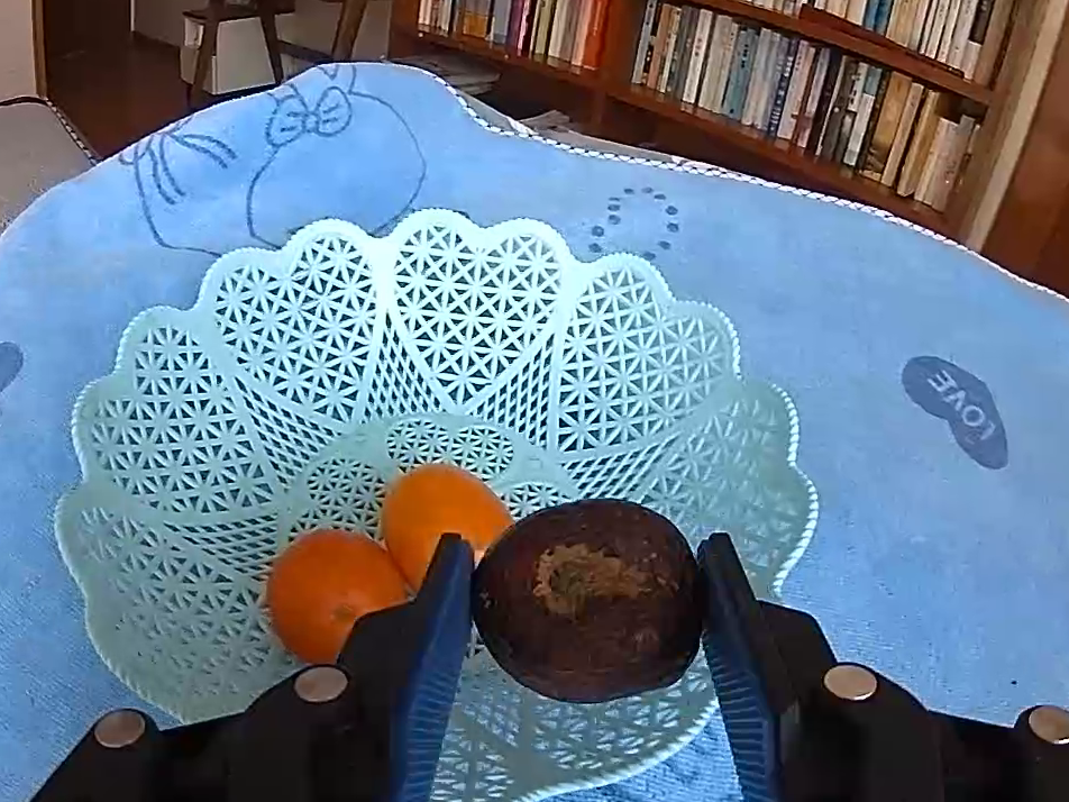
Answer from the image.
The dark fruit at pixel (584, 595) has a width of 0.035 m.
Between the white lattice basket at pixel (335, 362) and the wooden bookcase at pixel (602, 98), the one that lies farther from the camera is the wooden bookcase.
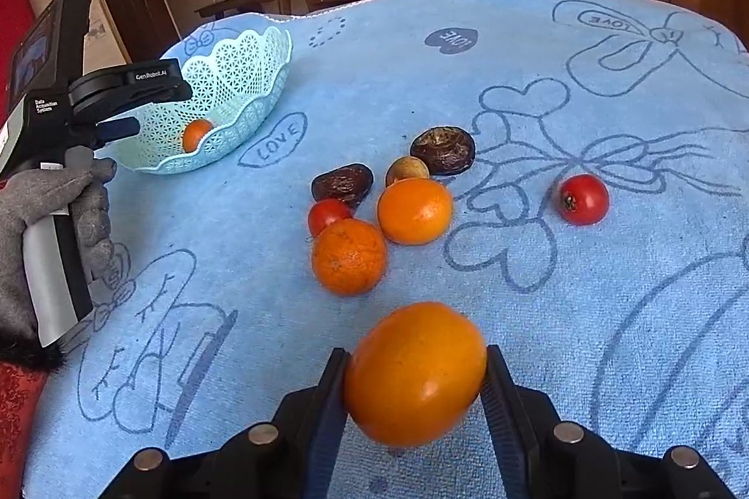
The tangerine at pixel (348, 251) has a width of 0.038 m.
Between the large orange at pixel (413, 376) and the tangerine at pixel (348, 251), the one that lies farther from the camera is the tangerine.
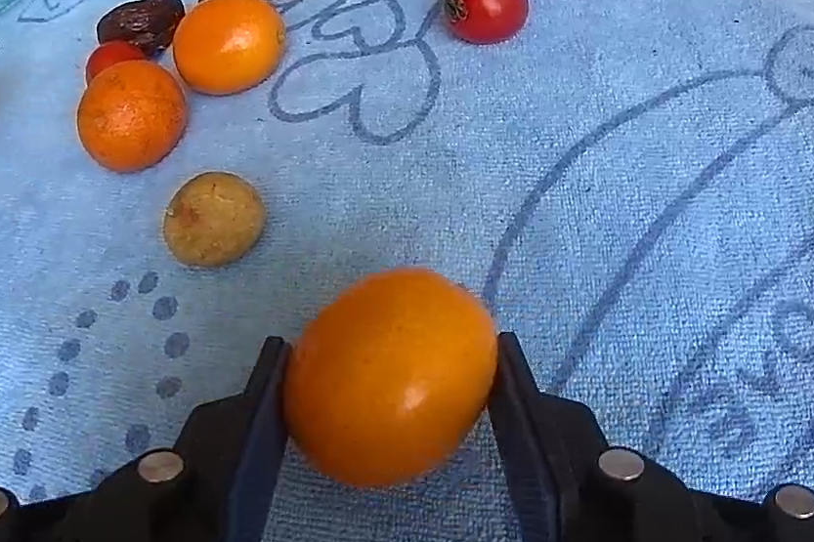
Between the oval orange fruit at pixel (132, 111) and the large orange at pixel (387, 384), the one that lies farther from the camera is the oval orange fruit.
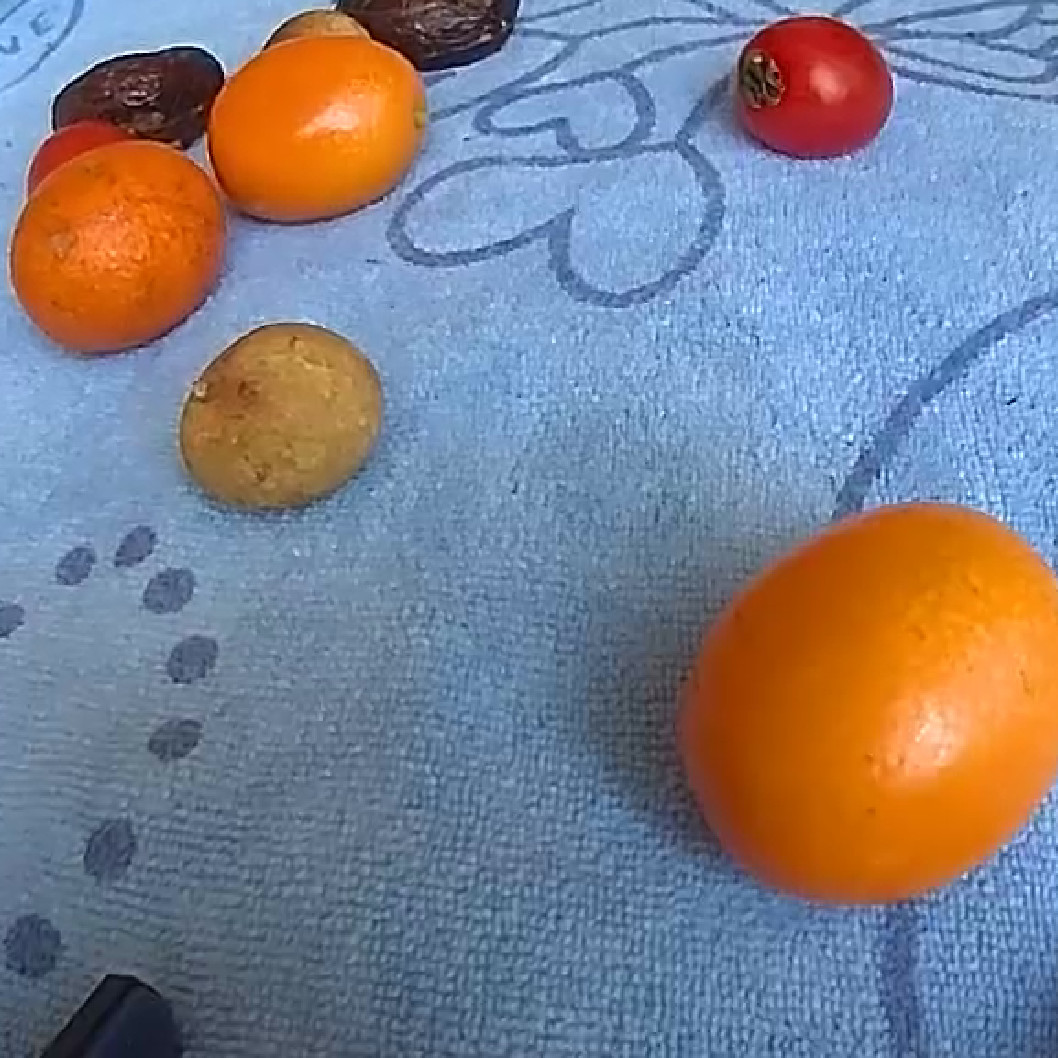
Between the large orange at pixel (884, 701) and the oval orange fruit at pixel (314, 131), the one that lies farther from the camera is the oval orange fruit.
